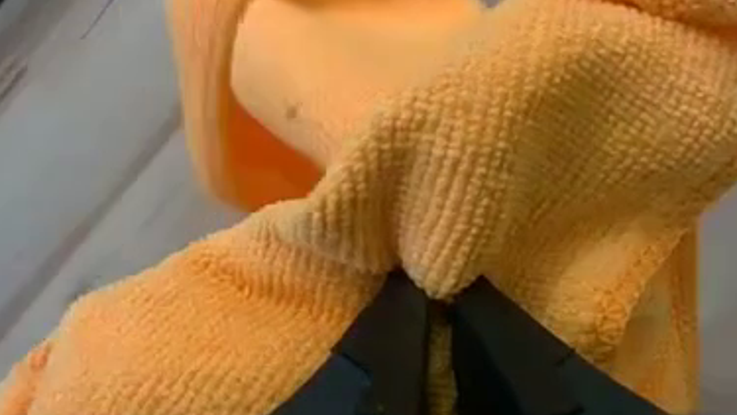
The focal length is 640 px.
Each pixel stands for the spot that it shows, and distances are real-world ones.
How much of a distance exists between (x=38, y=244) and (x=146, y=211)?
0.156 feet

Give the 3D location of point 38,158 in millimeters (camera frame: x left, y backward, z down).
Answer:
(140, -270, -21)

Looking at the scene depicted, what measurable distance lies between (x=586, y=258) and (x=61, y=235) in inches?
9.16

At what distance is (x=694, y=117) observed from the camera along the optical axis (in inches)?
3.76

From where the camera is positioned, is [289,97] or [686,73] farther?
[289,97]

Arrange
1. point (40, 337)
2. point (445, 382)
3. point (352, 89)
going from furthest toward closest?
point (40, 337) → point (352, 89) → point (445, 382)

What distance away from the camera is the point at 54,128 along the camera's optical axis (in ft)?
0.89

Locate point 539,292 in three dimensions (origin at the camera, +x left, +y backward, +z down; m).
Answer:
(-0.028, -0.103, 0.014)

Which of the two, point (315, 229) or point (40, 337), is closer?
point (315, 229)

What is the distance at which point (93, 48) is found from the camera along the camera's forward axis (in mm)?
272

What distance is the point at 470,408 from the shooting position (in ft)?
0.26

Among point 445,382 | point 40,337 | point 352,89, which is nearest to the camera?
point 445,382

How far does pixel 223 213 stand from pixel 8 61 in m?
0.11

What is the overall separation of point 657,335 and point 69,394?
0.323 ft

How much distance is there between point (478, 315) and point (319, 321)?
0.088 ft

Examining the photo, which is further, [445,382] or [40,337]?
[40,337]

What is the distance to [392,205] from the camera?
9.7cm

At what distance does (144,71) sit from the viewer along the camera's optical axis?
27.1 cm

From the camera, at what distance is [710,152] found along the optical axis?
0.10 meters

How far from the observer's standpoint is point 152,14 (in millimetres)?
272

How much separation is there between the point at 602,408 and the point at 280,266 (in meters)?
0.06

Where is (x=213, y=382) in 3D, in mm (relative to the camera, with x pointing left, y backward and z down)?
(22, -92, 25)

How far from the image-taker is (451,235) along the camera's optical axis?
3.67 inches
